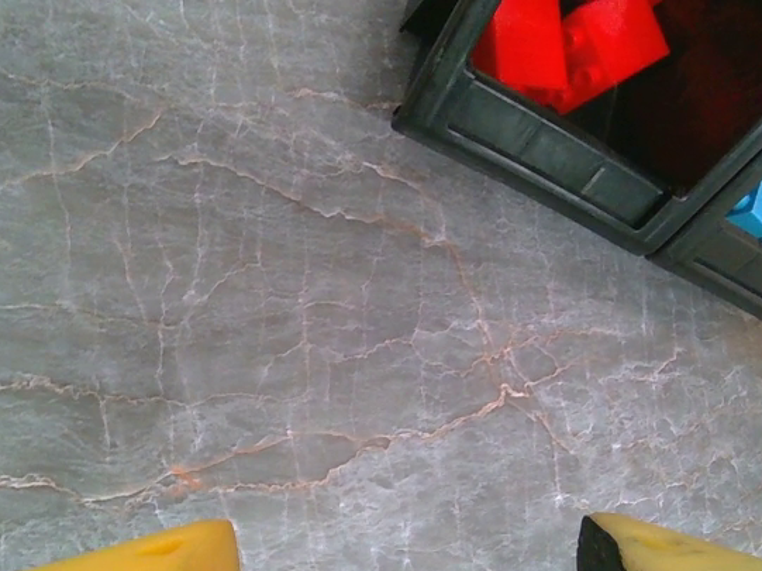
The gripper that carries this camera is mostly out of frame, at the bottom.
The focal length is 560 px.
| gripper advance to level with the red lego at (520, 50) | 15.2 cm |
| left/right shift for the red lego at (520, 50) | right 4.0 cm |
